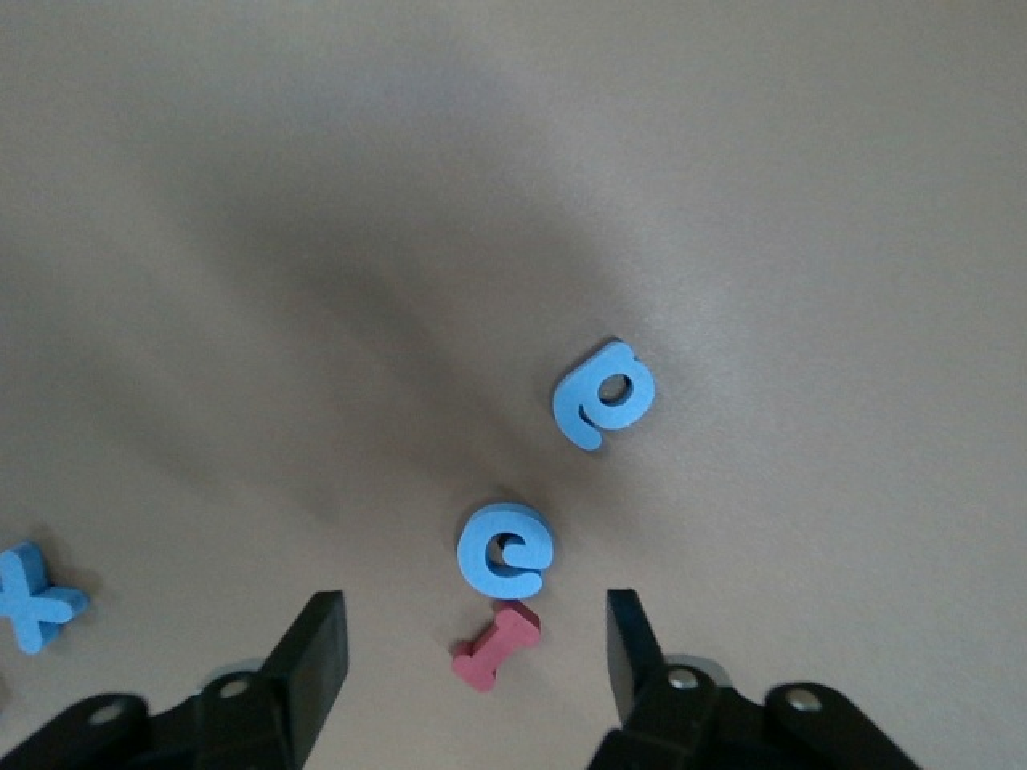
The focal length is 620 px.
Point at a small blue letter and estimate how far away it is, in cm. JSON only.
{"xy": [515, 578], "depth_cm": 20.7}
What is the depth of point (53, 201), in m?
0.192
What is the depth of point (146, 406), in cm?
20.4
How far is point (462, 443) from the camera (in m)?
0.205
